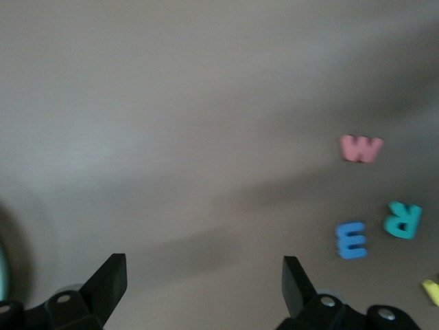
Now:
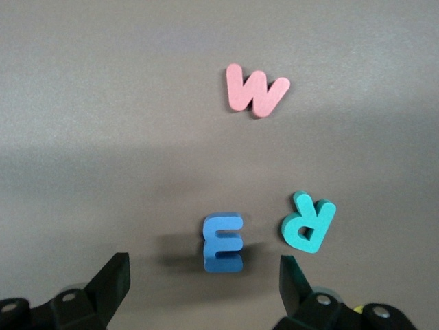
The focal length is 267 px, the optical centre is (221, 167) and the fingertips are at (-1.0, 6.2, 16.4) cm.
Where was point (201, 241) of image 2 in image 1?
[335, 240]
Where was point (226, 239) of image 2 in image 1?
[353, 237]
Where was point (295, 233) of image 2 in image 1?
[395, 227]
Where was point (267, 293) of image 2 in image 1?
[383, 268]
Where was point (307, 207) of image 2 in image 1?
[400, 210]
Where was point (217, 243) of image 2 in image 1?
[347, 240]
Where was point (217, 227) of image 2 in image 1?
[345, 230]
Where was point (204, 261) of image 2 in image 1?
[341, 252]
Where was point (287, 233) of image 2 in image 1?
[389, 228]
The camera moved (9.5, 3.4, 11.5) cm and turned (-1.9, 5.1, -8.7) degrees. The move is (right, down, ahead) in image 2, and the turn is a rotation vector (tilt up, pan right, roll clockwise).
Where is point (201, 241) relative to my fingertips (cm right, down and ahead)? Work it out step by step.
Match in image 1: (335, 240)
Lens distortion: small
With the camera's turn undone = (335, 240) rotated by (1.9, -5.1, 8.7) degrees = (296, 242)
Parallax in x = 296 - 201 = 95 px
Pixels from centre = 296 - 221 = 75 px
Depth = (focal length * move right - pixels from centre * move ahead) / parallax = (267 * 9.5 - 75 * 11.5) / 95 = (2536.5 - 862.5) / 95 = 1674 / 95 = 17.6 cm
Right of the camera = (x - centre x) * depth / focal length = (201 - 221) * 17.6 / 267 = -1.3 cm
Down from the camera = (y - centre y) * depth / focal length = (241 - 167) * 17.6 / 267 = 4.9 cm
Offset = (right, down, depth) - fingertips = (-1.3, 4.9, 17.6) - (-1.0, 6.2, 16.4) = (-0.3, -1.3, 1.2) cm
Between the fingers? maybe
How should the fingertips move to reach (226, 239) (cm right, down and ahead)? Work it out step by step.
Match in image 1: (353, 237)
Lens distortion: small
With the camera's turn undone = (353, 237) rotated by (1.9, -5.1, 8.7) degrees = (313, 242)
Parallax in x = 313 - 226 = 87 px
Pixels from centre = 313 - 221 = 92 px
Depth = (focal length * move right - pixels from centre * move ahead) / parallax = (267 * 9.5 - 92 * 11.5) / 87 = (2536.5 - 1058) / 87 = 1478.5 / 87 = 17.0 cm
Right of the camera = (x - centre x) * depth / focal length = (226 - 221) * 17.0 / 267 = 0.3 cm
Down from the camera = (y - centre y) * depth / focal length = (239 - 167) * 17.0 / 267 = 4.6 cm
Offset = (right, down, depth) - fingertips = (0.3, 4.6, 17.0) - (-1.0, 6.2, 16.4) = (1.3, -1.6, 0.6) cm
Between the fingers? maybe
